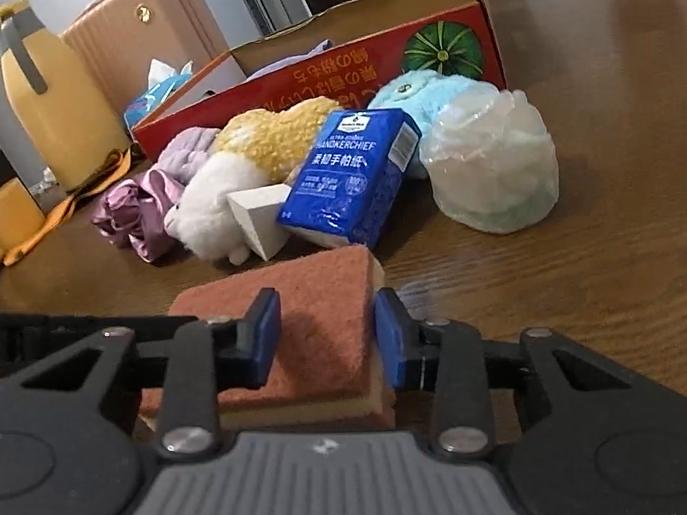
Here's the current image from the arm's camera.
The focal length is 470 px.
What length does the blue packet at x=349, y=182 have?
Estimated 0.078 metres.

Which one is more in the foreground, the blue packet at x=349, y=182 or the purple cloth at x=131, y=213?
the blue packet

